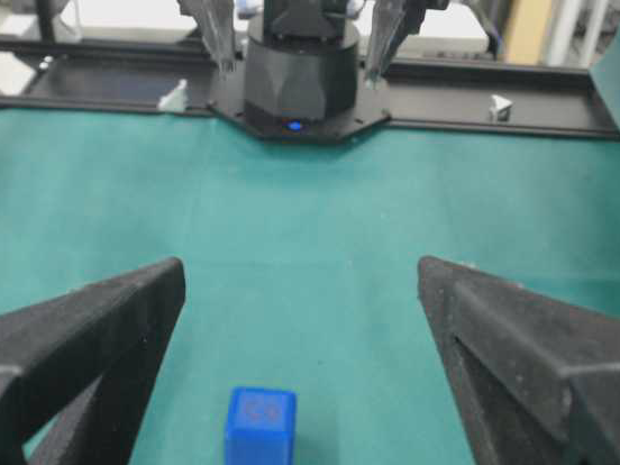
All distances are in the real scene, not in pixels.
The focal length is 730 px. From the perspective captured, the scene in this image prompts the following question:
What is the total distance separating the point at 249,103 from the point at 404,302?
298 millimetres

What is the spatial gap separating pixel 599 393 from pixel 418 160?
658 mm

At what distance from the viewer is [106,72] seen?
0.823 metres

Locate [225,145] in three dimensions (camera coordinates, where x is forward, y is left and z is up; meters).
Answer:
(0.724, 0.084, 0.086)

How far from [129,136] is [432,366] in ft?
1.255

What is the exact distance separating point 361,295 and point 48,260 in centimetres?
24.3

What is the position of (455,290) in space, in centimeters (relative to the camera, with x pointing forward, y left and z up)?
(13.0, -2.6, -1.0)

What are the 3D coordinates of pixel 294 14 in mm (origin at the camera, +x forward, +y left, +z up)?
(713, 15, 212)

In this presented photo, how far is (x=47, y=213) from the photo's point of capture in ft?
1.997

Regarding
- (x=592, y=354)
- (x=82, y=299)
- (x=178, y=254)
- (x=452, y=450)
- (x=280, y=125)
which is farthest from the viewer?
(x=280, y=125)

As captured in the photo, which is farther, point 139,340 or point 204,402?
point 204,402

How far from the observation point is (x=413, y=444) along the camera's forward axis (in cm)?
46.1

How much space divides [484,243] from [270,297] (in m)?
0.202

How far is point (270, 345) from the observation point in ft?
1.697

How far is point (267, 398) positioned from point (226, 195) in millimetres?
277

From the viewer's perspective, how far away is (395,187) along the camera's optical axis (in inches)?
27.20

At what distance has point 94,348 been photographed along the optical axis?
0.353ft

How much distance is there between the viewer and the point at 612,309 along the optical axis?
1.905 ft

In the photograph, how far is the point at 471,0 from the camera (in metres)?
1.204

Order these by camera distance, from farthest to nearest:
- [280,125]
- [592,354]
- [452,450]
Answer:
1. [280,125]
2. [452,450]
3. [592,354]

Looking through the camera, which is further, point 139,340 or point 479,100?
point 479,100

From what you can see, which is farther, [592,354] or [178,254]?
[178,254]

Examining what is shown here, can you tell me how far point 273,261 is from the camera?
590 mm
